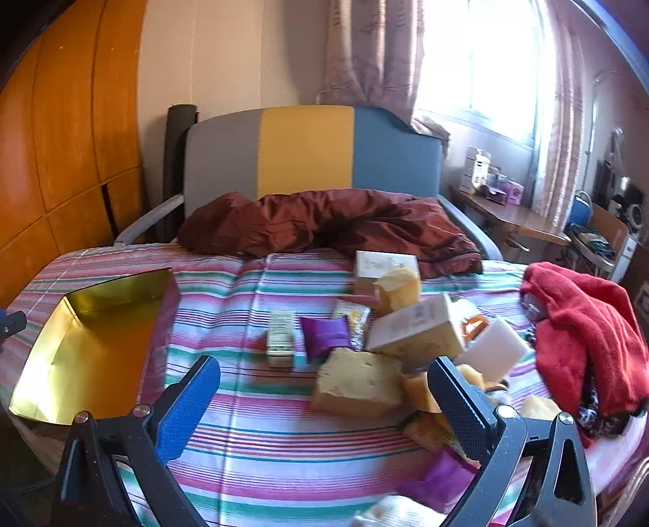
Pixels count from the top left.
1. I wonder if the purple packet @ (446, 478) is further away from the camera than point (149, 157). Yes or no?
No.
2. Guess how far the cardboard box @ (417, 328) is from the lens. No need to be exact. Answer in a sentence.
The picture puts the cardboard box @ (417, 328) at a depth of 23 centimeters.
3. Which one is deeper in the image, the padded headboard @ (308, 150) or the small white-green box @ (281, 338)? Answer in a sentence.
Between the small white-green box @ (281, 338) and the padded headboard @ (308, 150), the one lying at greater depth is the padded headboard.
4. So how far is the padded headboard @ (308, 150) from the purple packet @ (446, 478)? No need to be exact. Answer in a sentence.
The distance from the padded headboard @ (308, 150) to the purple packet @ (446, 478) is 102 centimeters.
5. What's the distance from my viewpoint to point (140, 351)? No need to be exact. Answer in a sentence.
From the lens, point (140, 351) is about 27 centimeters away.
6. the depth at the white block @ (493, 349)? No need to be exact. Answer in a sentence.
The white block @ (493, 349) lies at roughly 22 centimeters from the camera.
7. what is the distance from camera to the desk @ (510, 219) minus the distance to the maroon quilt @ (332, 222)
No need to be exact. Answer in a sentence.
The range offset of the desk @ (510, 219) beyond the maroon quilt @ (332, 222) is 29 centimeters.
8. What is the distance between the camera and the yellow sponge block @ (358, 383)? No need to be exact. Answer in a sentence.
The distance between the lens and the yellow sponge block @ (358, 383) is 22 centimeters.
